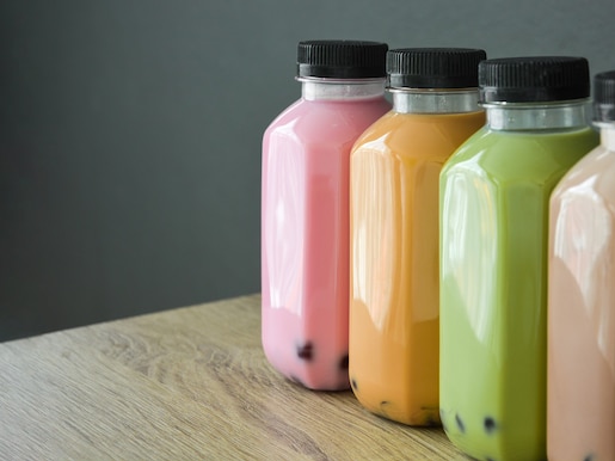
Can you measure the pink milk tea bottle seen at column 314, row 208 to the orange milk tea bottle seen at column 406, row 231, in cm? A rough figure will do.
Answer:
6 centimeters
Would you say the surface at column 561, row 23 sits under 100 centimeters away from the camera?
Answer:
yes
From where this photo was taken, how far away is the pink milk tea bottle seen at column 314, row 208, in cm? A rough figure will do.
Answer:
69 centimeters
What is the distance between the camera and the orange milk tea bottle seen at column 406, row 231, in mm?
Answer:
644 millimeters
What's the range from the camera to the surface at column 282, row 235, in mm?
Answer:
711 millimeters
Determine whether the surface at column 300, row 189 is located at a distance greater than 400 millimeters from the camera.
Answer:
yes
